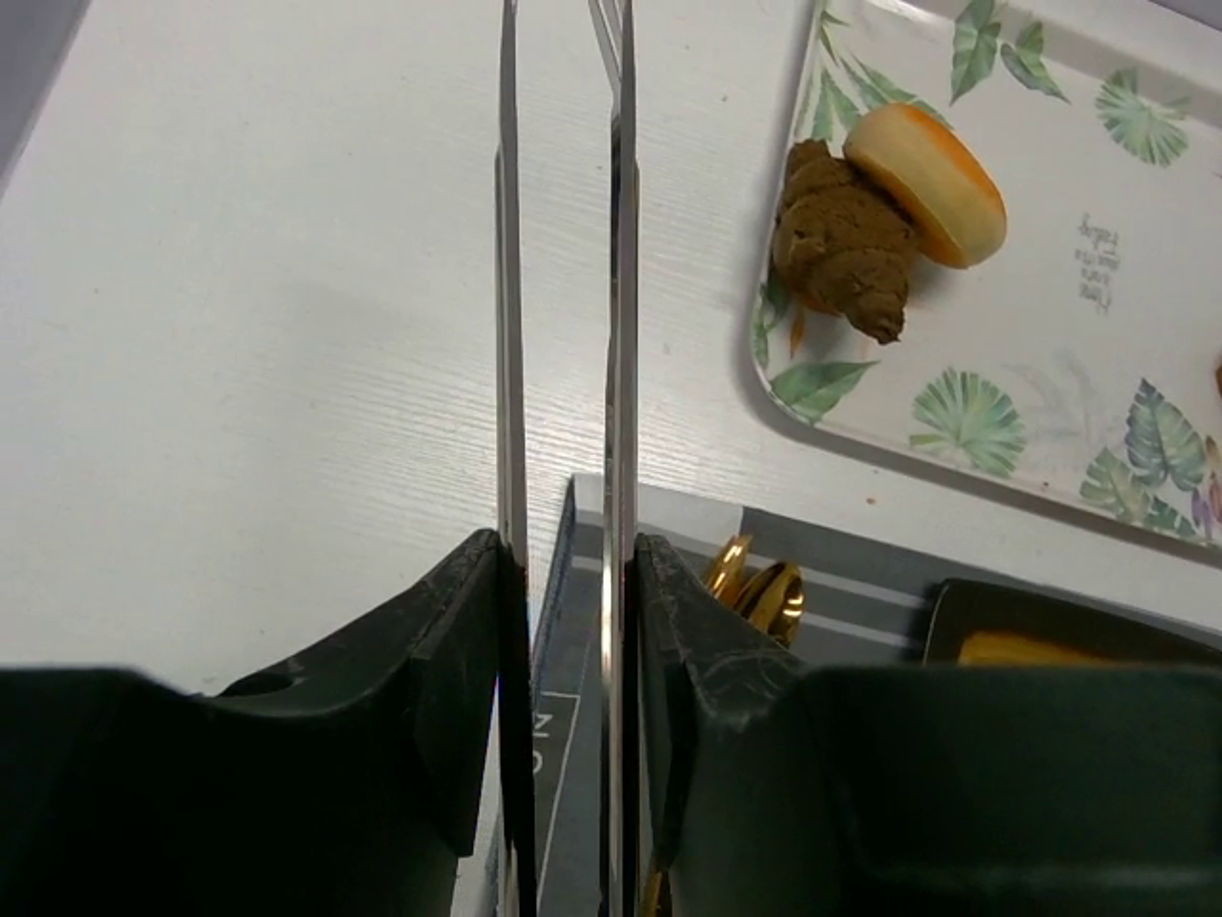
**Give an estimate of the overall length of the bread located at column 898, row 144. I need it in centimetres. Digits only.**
9.2

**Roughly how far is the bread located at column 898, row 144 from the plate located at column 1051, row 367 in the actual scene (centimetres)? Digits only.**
17.4

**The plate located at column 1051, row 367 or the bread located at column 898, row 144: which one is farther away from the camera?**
plate

